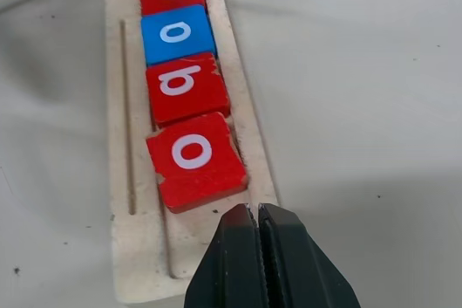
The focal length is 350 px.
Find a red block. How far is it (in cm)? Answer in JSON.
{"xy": [199, 167], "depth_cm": 12.4}
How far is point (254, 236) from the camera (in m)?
0.076
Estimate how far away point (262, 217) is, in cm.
8.7
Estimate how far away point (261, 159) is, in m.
0.133
